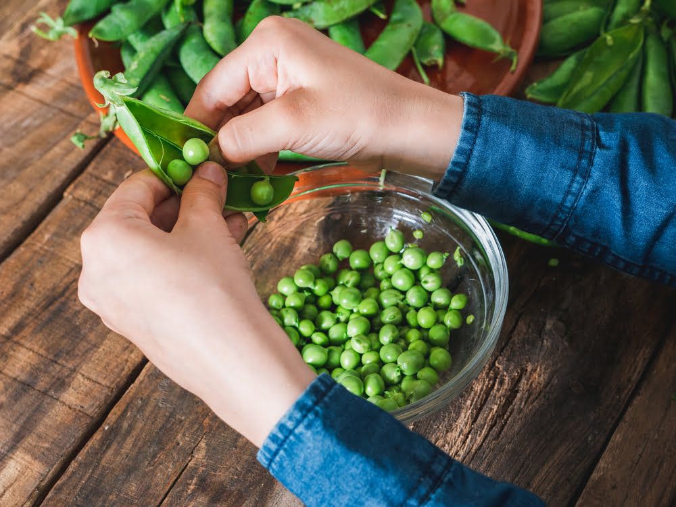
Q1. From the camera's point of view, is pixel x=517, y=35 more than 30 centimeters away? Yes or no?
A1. yes

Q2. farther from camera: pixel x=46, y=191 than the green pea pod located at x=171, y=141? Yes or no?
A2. yes

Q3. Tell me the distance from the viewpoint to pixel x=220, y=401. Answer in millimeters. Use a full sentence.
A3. The range from the camera to pixel x=220, y=401 is 381 millimeters.

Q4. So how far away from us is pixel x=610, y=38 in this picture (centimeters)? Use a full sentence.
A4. The camera is separated from pixel x=610, y=38 by 56.1 centimeters.

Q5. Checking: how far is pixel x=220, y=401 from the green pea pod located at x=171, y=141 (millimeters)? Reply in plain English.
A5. Straight-line distance, pixel x=220, y=401 to the green pea pod located at x=171, y=141: 131 millimeters.

